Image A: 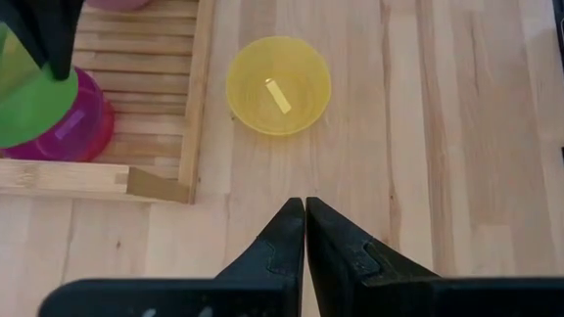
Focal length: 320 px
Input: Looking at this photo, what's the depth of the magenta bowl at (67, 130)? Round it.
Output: 35 centimetres
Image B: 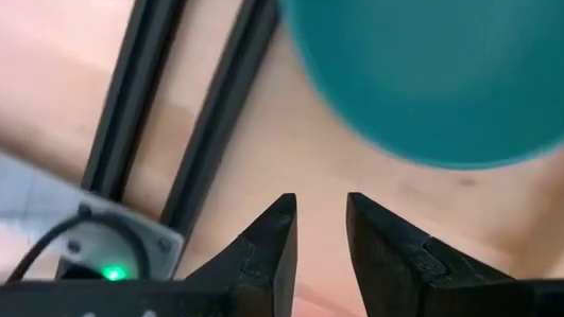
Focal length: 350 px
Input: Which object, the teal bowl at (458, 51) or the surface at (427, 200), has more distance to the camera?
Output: the surface at (427, 200)
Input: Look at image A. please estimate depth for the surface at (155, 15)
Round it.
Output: 41 centimetres
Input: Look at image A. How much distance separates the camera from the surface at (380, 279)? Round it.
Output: 5 centimetres
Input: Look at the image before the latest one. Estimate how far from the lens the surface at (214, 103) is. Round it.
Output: 40 centimetres
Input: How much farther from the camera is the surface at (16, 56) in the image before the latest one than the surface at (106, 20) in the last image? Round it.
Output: 3 centimetres
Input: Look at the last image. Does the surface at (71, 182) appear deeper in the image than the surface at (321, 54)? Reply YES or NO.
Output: YES
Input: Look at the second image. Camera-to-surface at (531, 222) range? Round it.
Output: 22 centimetres
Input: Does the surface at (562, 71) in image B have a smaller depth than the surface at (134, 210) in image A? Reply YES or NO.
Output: YES
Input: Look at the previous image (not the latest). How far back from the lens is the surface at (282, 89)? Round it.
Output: 40 centimetres
